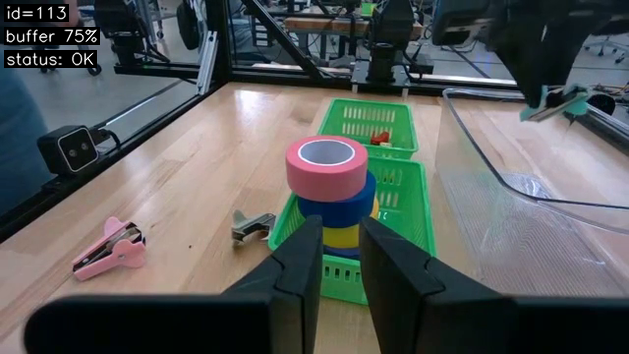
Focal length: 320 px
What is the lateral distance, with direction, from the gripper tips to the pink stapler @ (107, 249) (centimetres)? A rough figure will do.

Left: 18 centimeters.

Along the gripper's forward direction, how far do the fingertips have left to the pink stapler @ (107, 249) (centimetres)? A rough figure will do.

13 centimeters.

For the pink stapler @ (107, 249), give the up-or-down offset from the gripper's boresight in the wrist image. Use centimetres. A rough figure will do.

Down: 9 centimeters.

